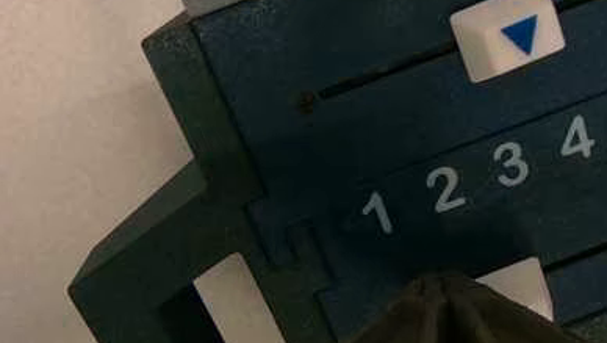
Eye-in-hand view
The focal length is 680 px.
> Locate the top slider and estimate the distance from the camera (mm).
<507, 36>, 115 mm
